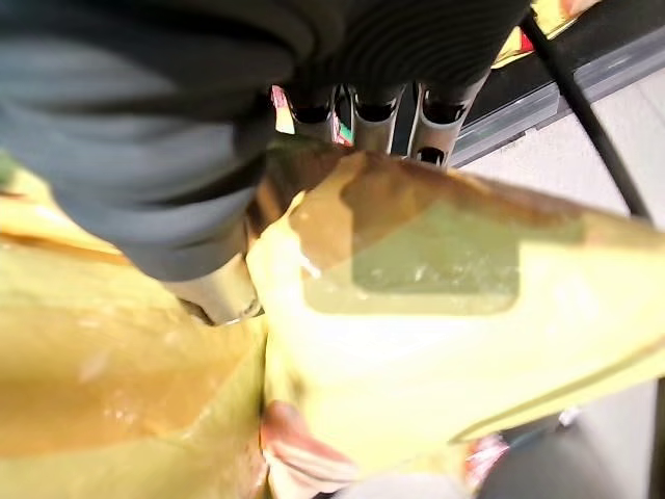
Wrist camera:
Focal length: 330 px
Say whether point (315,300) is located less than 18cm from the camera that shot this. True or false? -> True
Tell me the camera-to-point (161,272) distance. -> Close to 7.6cm.
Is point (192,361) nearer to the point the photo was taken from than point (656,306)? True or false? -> False
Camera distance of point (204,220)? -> About 6.2cm.
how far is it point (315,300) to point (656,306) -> About 8.0cm apart.
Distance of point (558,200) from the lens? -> Approximately 8.8cm.
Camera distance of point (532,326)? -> Looks like 8.0cm.
